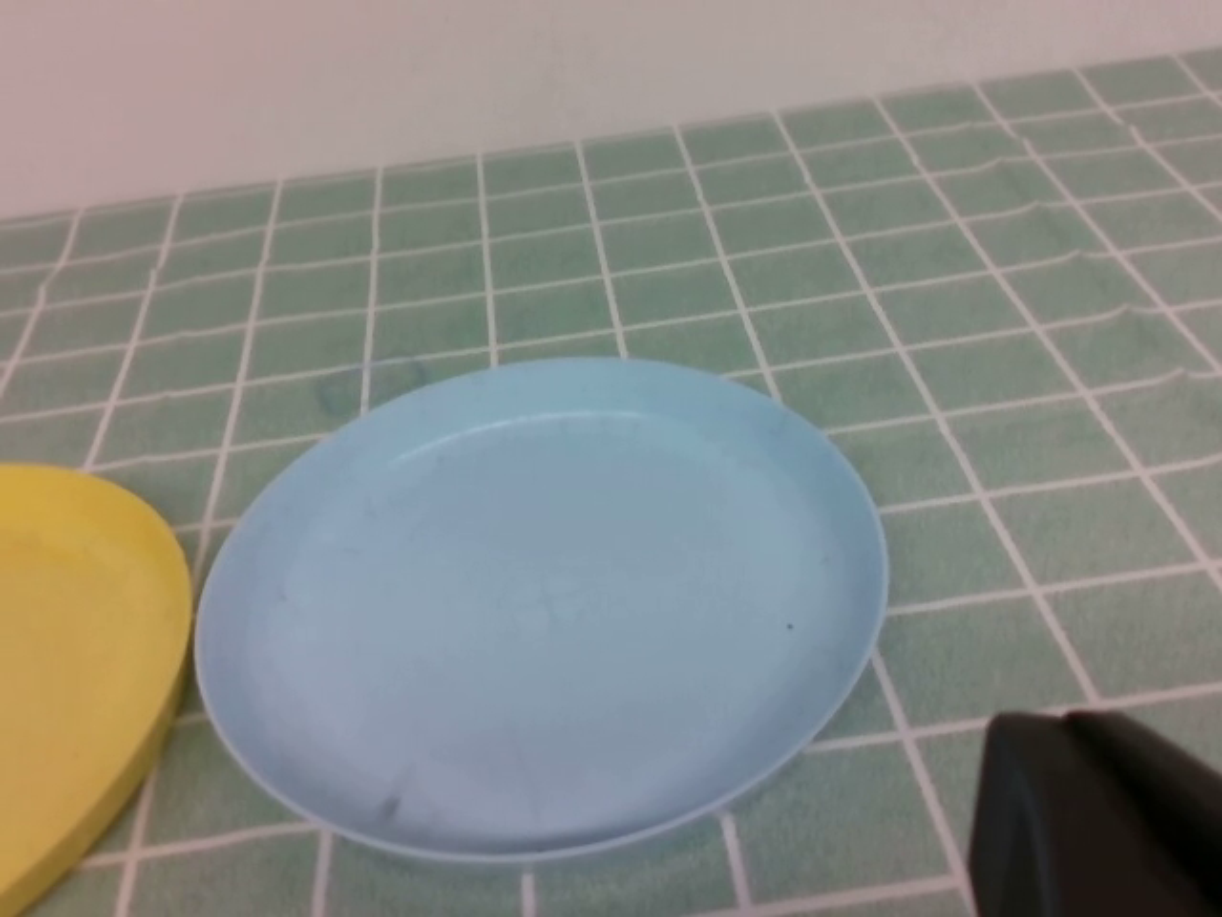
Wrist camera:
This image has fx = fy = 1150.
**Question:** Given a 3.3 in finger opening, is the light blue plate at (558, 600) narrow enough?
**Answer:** No.

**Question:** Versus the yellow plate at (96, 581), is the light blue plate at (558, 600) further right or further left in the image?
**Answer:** Right.

